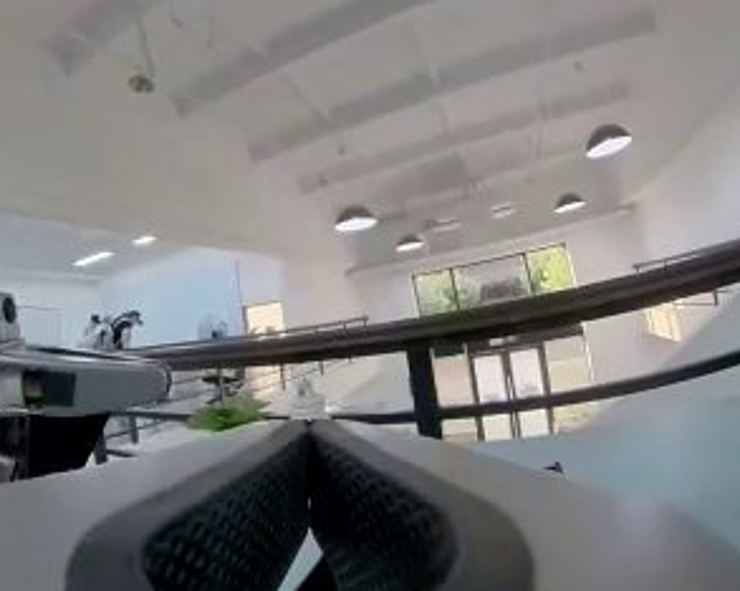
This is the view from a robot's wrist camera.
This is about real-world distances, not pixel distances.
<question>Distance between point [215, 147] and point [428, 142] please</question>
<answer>3.18 m</answer>
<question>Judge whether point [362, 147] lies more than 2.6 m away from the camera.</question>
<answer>yes</answer>
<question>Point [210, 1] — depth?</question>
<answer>2.39 m</answer>
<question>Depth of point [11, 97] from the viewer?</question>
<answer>2.07 m</answer>
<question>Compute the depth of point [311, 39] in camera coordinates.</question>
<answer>3.12 m</answer>
